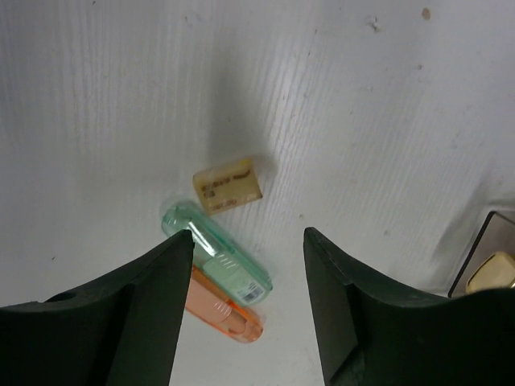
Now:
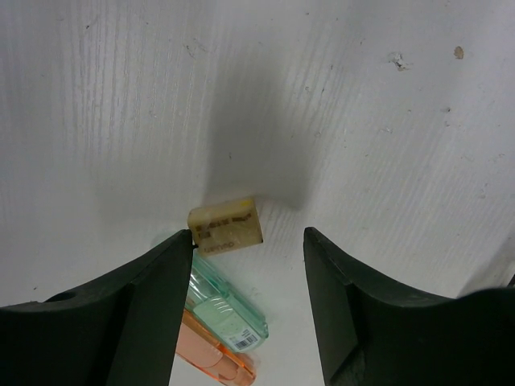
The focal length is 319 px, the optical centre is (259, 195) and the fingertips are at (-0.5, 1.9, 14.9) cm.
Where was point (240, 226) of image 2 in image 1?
[241, 183]
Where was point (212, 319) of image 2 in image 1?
[221, 274]
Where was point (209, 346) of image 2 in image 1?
[219, 302]
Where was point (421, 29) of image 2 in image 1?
out of view
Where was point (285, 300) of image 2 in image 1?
[286, 254]
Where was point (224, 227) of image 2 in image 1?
[227, 185]
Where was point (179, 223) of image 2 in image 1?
[185, 186]
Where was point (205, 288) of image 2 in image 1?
[212, 245]
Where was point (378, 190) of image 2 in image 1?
[363, 145]
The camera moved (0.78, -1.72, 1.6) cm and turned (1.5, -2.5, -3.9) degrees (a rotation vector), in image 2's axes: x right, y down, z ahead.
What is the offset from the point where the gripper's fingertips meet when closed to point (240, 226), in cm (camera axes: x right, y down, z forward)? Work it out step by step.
Match in image 1: (241, 183)
Lens distortion: small
Without the rotation = (241, 183) rotated by (-1.5, 2.5, 3.9) degrees = (256, 191)
Disparity in y = 191 − 226 = -35 px
Pixels from centre = 191 − 195 = -4 px
Depth = (focal length × move down − pixels from centre × move ahead) / disparity = (319 × (-1.72) − (-4) × 1.6) / (-35) = (-548.68 − (-6.4)) / (-35) = -542.28 / (-35) = 15.5 cm
Right of the camera = (x − centre x) × depth / focal length = (240 − 259) × 15.5 / 319 = -0.9 cm
Down from the camera = (y − centre y) × depth / focal length = (226 − 195) × 15.5 / 319 = 1.5 cm
From the fingertips = (right, down, depth) − fingertips = (-0.9, 1.5, 15.5) − (-0.5, 1.9, 14.9) = (-0.4, -0.4, 0.6) cm
Between the fingers? maybe
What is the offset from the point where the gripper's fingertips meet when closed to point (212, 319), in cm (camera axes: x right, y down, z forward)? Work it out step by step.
Match in image 1: (221, 274)
Lens distortion: small
Without the rotation = (221, 274) rotated by (-1.5, 2.5, 3.9) degrees = (229, 280)
Disparity in y = 280 − 319 = -39 px
Pixels from centre = 280 − 195 = 85 px
Depth = (focal length × move down − pixels from centre × move ahead) / disparity = (319 × (-1.72) − 85 × 1.6) / (-39) = (-548.68 − 136) / (-39) = -684.68 / (-39) = 17.6 cm
Right of the camera = (x − centre x) × depth / focal length = (212 − 259) × 17.6 / 319 = -2.6 cm
Down from the camera = (y − centre y) × depth / focal length = (319 − 195) × 17.6 / 319 = 6.8 cm
From the fingertips = (right, down, depth) − fingertips = (-2.6, 6.8, 17.6) − (-0.5, 1.9, 14.9) = (-2.1, 4.9, 2.7) cm
Between the fingers? no
